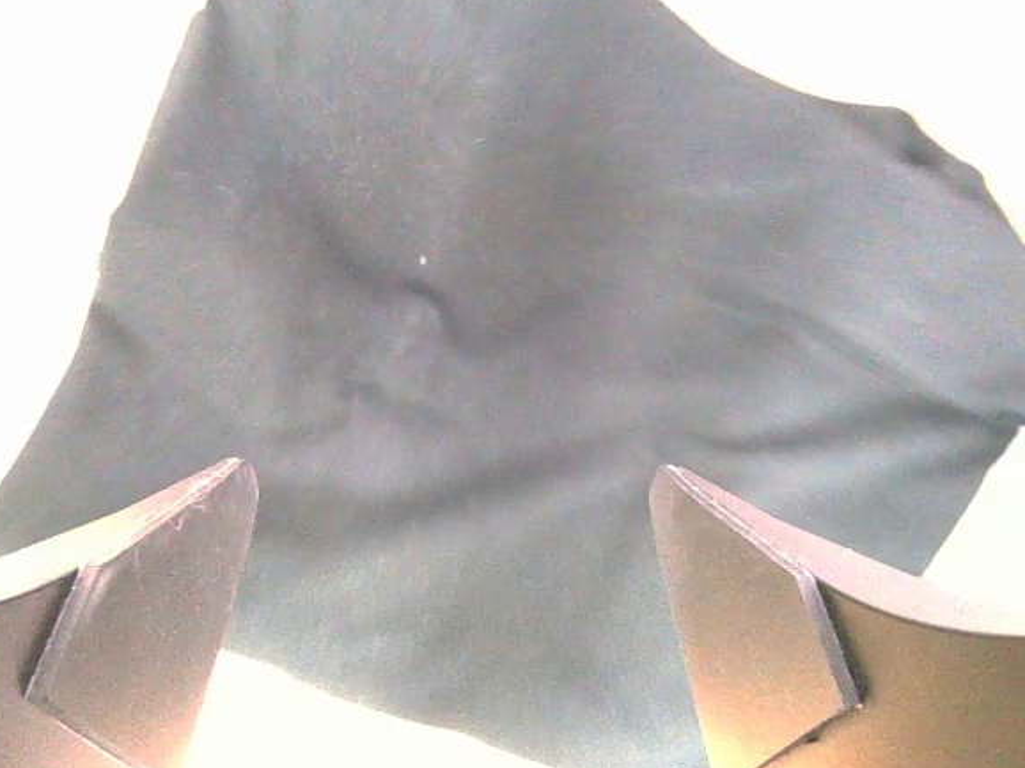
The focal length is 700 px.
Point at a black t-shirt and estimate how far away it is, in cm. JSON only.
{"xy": [470, 250], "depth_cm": 22.5}
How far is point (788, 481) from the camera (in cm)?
25.7
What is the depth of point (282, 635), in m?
0.254
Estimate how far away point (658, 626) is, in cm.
26.9
